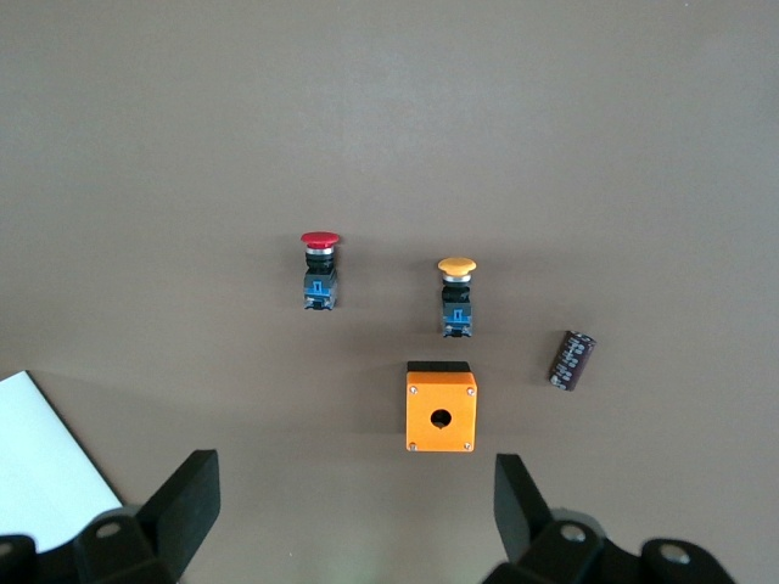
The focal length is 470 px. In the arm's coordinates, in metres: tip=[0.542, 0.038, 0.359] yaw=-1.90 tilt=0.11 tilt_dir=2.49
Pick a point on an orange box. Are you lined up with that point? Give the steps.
Orange box: at (442, 392)
Going straight down, the gripper lands at: (390, 277)
Gap right in the picture ≈ 0.053 m
Gap up in the picture ≈ -0.110 m
Picture right, in the arm's axes = (cos(yaw), sin(yaw)) = (cos(-1.90), sin(-1.90)) = (-0.323, -0.946)
Picture up, in the arm's axes = (-sin(yaw), cos(yaw)) = (0.946, -0.323)
Move = gap right * picture right + gap up * picture up = 0.053 * (-0.323, -0.946) + (-0.110) * (0.946, -0.323) = (-0.121, -0.015) m
Goal = tip + move = (0.542, 0.038) + (-0.121, -0.015) = (0.421, 0.023) m
Distance to move = sqrt((-0.121)^2 + (-0.015)^2) = 0.122 m
Lined up (within 0.02 m)? 0.122 >= 0.02, so no
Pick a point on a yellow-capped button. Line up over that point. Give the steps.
Yellow-capped button: at (453, 267)
Going straight down, the gripper lands at: (390, 277)
Gap right in the picture ≈ 0.064 m
Gap up in the picture ≈ 0.016 m
Picture right, in the arm's axes = (cos(yaw), sin(yaw)) = (cos(-1.90), sin(-1.90)) = (-0.323, -0.946)
Picture up, in the arm's axes = (-sin(yaw), cos(yaw)) = (0.946, -0.323)
Move = gap right * picture right + gap up * picture up = 0.064 * (-0.323, -0.946) + 0.016 * (0.946, -0.323) = (-0.006, -0.066) m
Goal = tip + move = (0.542, 0.038) + (-0.006, -0.066) = (0.536, -0.028) m
Distance to move = sqrt((-0.006)^2 + (-0.066)^2) = 0.066 m
Lined up before moving (within 0.02 m)? 0.066 >= 0.02, so no
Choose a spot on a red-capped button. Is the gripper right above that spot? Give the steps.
Red-capped button: at (318, 240)
Going straight down, the gripper lands at: (390, 277)
Gap right in the picture ≈ -0.071 m
Gap up in the picture ≈ 0.044 m
Picture right, in the arm's axes = (cos(yaw), sin(yaw)) = (cos(-1.90), sin(-1.90)) = (-0.323, -0.946)
Picture up, in the arm's axes = (-sin(yaw), cos(yaw)) = (0.946, -0.323)
Move = gap right * picture right + gap up * picture up = -0.071 * (-0.323, -0.946) + 0.044 * (0.946, -0.323) = (0.065, 0.053) m
Goal = tip + move = (0.542, 0.038) + (0.065, 0.053) = (0.607, 0.091) m
Distance to move = sqrt(0.065^2 + 0.053^2) = 0.084 m
Lined up (within 0.02 m)? 0.084 >= 0.02, so no
